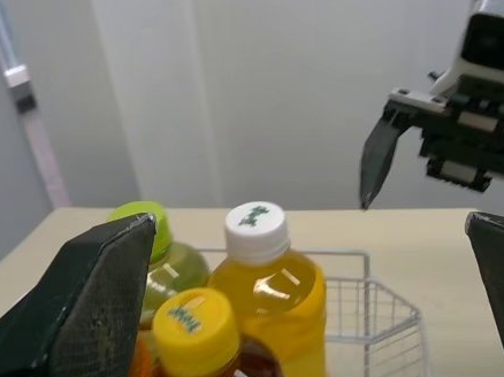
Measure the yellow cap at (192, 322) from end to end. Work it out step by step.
True size ≈ 3.2 cm
Opposite edges: (183, 292), (208, 375)
Apparent size = √((208 - 183)² + (375 - 292)²) = 87 px
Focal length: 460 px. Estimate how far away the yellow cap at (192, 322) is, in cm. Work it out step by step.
Distance from the camera = focal length · true size / apparent size = 460 · 3.2 / 87 = 16.9 cm
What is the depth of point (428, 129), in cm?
25.9
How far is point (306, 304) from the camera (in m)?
0.221
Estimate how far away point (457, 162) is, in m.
0.263
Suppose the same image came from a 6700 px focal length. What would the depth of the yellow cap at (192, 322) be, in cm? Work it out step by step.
Distance from the camera = focal length · true size / apparent size = 6700 · 3.2 / 87 = 246.4 cm
